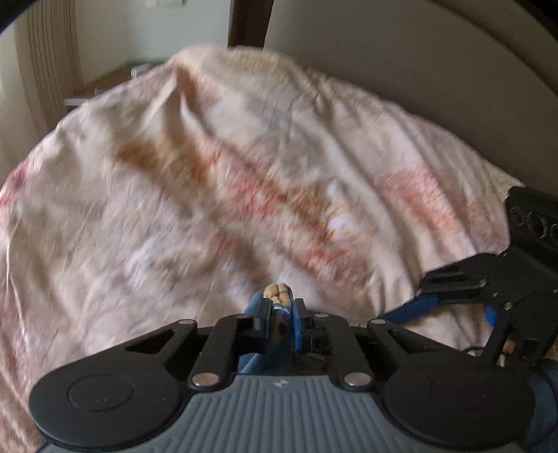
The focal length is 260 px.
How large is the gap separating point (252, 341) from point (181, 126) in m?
0.280

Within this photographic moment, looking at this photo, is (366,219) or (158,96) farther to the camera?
(158,96)

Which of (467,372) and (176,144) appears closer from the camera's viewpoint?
(467,372)

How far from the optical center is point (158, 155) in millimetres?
246

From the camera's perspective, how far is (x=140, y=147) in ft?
0.781

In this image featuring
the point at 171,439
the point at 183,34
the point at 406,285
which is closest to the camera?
the point at 171,439

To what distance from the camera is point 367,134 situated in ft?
1.241

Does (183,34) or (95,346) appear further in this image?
(183,34)

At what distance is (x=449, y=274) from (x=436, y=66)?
0.512 metres

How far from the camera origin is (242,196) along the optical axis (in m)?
0.250

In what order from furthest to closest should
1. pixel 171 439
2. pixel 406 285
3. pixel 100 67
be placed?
pixel 100 67 > pixel 406 285 > pixel 171 439

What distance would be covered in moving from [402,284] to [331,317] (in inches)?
5.88

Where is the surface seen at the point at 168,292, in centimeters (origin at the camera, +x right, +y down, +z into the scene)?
(-8.2, 3.7, 17.4)

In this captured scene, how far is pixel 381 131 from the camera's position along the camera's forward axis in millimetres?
375

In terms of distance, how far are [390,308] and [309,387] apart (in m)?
0.184

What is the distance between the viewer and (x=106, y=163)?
201 mm

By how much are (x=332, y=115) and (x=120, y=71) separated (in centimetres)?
84.1

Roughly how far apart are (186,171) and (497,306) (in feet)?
1.016

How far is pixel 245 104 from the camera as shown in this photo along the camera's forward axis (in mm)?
317

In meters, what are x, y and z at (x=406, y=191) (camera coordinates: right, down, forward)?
(0.166, -0.067, 0.316)

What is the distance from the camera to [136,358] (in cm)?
6.5

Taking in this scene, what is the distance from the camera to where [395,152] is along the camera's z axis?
351 mm

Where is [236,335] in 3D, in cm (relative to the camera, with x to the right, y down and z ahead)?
(-1.6, 3.3, 8.6)
